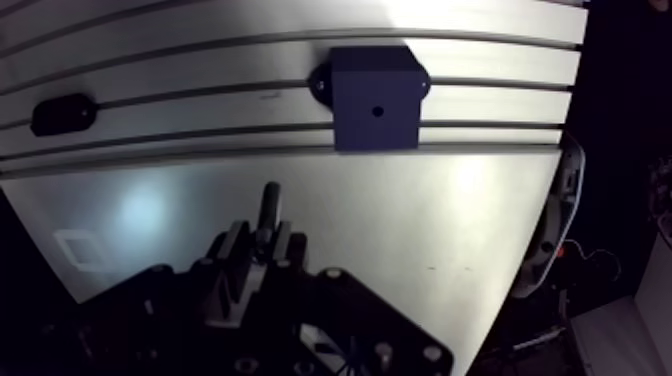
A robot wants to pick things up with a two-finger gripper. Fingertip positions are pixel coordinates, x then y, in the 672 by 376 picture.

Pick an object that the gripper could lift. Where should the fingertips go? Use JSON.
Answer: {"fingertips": [[323, 86], [418, 49]]}

